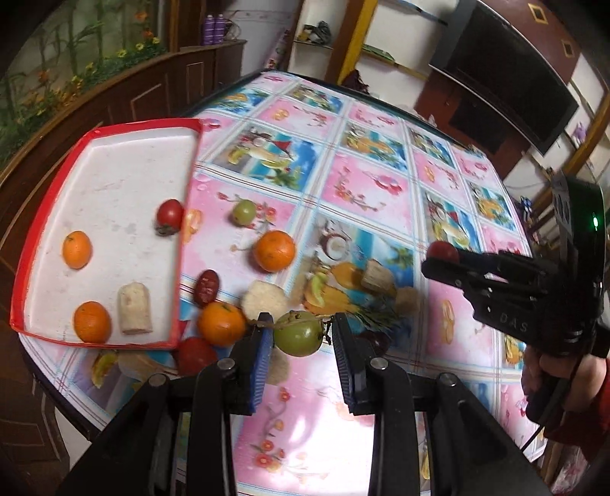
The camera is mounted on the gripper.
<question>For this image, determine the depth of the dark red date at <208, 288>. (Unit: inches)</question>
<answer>6.7 inches</answer>
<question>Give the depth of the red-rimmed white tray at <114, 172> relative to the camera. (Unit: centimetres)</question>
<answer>21.1 centimetres</answer>
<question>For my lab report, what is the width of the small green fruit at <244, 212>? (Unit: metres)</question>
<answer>0.024 metres</answer>
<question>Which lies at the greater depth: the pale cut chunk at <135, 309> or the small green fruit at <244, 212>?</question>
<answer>the small green fruit</answer>
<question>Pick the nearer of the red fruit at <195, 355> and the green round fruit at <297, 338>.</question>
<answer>the green round fruit</answer>
